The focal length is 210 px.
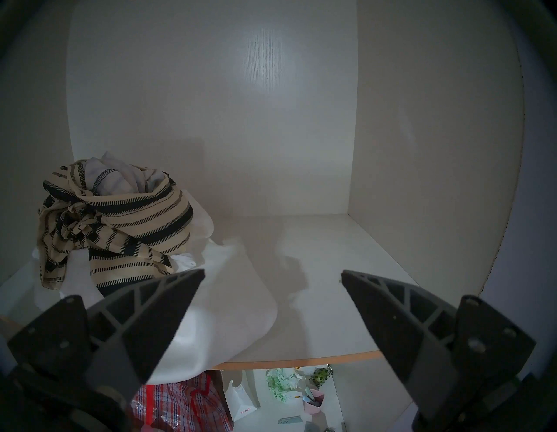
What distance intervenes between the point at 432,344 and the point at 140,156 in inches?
31.15

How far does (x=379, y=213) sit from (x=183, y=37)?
2.417 feet

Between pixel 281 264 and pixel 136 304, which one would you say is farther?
pixel 281 264

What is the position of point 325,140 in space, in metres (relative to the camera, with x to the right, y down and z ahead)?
(0.157, -0.231, 0.654)

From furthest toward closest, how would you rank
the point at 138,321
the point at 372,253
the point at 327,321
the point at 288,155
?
1. the point at 288,155
2. the point at 372,253
3. the point at 327,321
4. the point at 138,321

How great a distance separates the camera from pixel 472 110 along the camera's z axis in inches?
9.47

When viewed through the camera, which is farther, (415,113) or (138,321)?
(415,113)

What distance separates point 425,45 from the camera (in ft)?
0.99

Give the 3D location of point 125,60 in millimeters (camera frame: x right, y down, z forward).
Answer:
(-457, -467, 531)

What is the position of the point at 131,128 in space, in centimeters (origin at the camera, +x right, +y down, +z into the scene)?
(-45.3, -26.8, 60.7)

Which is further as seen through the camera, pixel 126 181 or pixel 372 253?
pixel 372 253

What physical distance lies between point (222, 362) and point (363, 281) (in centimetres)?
23.0

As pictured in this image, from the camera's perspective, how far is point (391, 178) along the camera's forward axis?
470mm

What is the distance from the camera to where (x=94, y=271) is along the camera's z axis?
8.55 inches

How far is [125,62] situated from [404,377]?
861mm

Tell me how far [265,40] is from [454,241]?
0.67 meters

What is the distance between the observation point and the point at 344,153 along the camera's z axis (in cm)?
67.0

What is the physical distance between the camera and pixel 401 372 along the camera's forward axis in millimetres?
62

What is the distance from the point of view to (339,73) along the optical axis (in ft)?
1.92

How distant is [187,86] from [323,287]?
2.113 ft

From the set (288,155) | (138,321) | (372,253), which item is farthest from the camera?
(288,155)

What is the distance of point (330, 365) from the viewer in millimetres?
917

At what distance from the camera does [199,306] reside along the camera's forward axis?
260mm
